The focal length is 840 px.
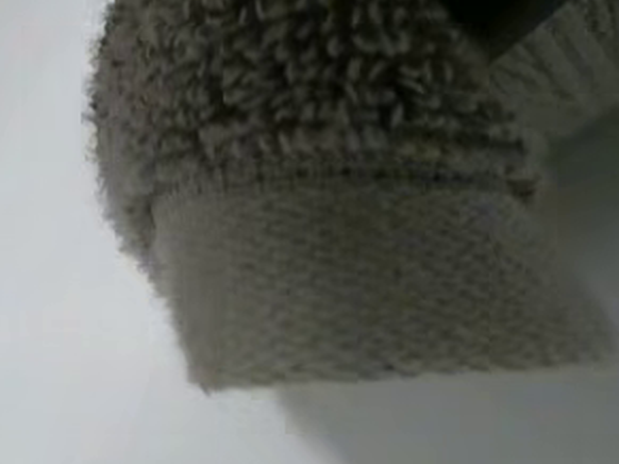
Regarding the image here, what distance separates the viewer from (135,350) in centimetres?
23.5

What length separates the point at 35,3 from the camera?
46.5 cm

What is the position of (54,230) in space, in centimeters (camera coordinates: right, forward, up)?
(-9.6, 30.7, 0.0)

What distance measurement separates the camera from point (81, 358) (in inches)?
9.85

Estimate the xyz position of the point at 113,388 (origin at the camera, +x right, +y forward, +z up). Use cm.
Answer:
(-5.4, 23.2, -4.3)

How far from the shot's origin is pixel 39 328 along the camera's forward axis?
0.277 meters

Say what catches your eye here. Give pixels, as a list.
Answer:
- towel (324, 171)

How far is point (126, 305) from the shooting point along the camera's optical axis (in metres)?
0.248

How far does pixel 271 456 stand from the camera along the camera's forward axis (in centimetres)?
18.4

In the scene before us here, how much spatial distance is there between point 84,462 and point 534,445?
0.421ft

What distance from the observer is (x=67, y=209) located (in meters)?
0.310

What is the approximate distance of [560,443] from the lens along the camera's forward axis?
14.6cm
